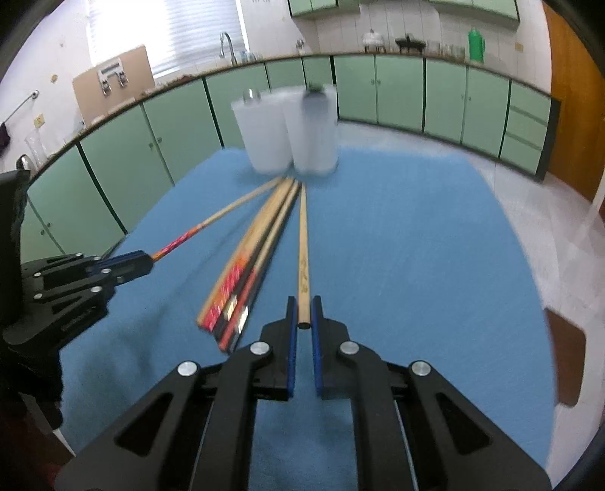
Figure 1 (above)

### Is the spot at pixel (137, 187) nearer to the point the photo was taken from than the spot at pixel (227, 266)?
no

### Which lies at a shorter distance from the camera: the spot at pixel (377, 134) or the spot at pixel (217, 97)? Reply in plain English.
Of the spot at pixel (377, 134) and the spot at pixel (217, 97), the shallower in depth is the spot at pixel (217, 97).

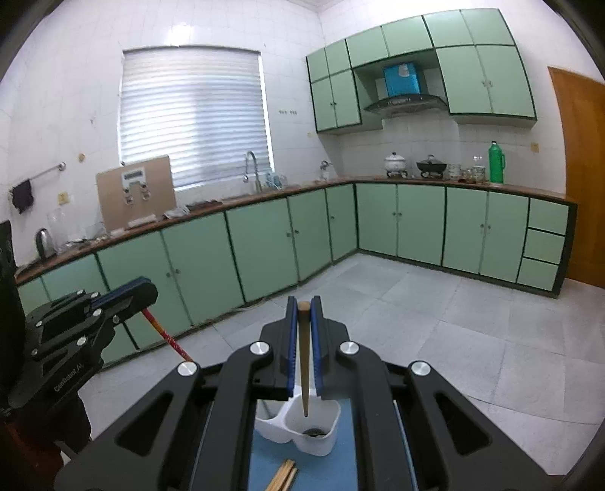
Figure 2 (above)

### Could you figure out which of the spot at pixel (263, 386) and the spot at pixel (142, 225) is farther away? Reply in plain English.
Of the spot at pixel (263, 386) and the spot at pixel (142, 225), the more distant from the viewpoint is the spot at pixel (142, 225).

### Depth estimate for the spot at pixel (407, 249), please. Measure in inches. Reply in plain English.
From where the picture was taken, the spot at pixel (407, 249) is about 79.2 inches away.

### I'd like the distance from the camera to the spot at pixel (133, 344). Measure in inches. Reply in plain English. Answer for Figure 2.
Along the camera's viewing axis, the spot at pixel (133, 344) is 43.2 inches out.

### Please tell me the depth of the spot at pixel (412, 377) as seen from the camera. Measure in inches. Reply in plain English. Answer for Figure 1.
From the lens, the spot at pixel (412, 377) is about 2.5 inches away.

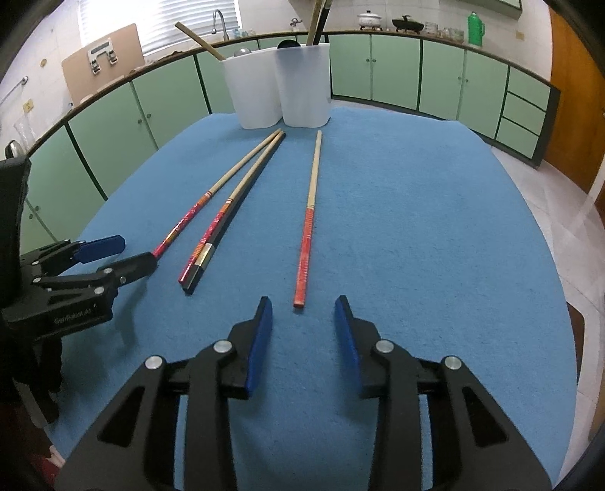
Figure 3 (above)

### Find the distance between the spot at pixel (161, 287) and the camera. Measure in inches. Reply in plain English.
From the look of it, the spot at pixel (161, 287) is 5.8 inches from the camera.

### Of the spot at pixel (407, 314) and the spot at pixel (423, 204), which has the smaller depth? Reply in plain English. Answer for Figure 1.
In the depth comparison of the spot at pixel (407, 314) and the spot at pixel (423, 204), the closer one is the spot at pixel (407, 314).

